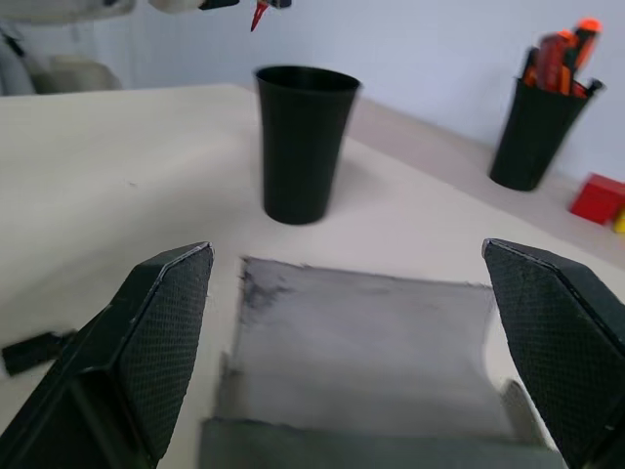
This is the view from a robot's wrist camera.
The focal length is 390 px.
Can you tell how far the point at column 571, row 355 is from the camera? 6.7 cm.
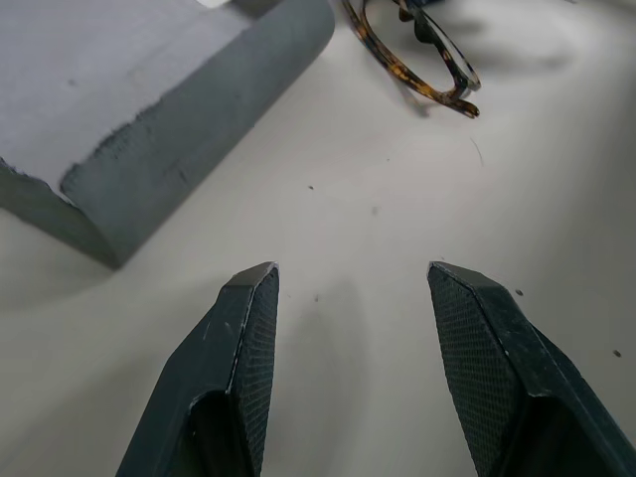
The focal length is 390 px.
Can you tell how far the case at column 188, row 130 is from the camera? 13.3 cm.
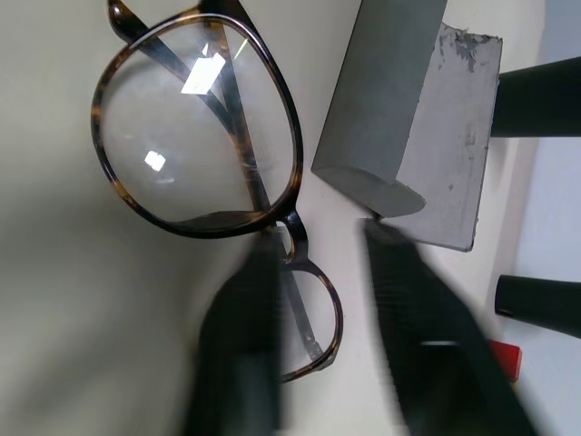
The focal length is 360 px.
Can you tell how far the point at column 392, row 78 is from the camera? 13.4 cm.
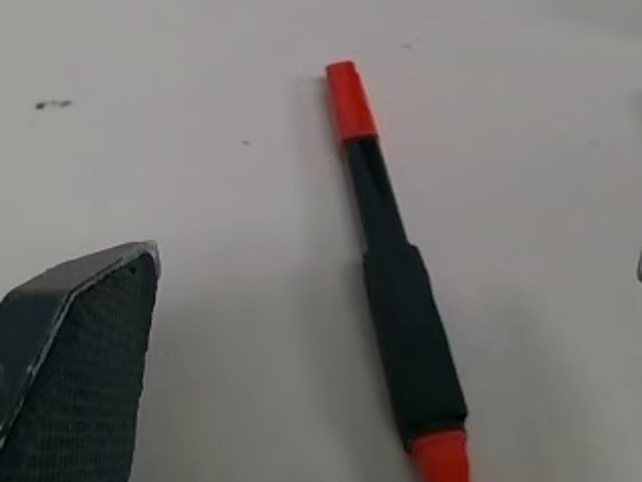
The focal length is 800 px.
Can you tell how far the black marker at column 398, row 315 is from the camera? 16.1 cm.
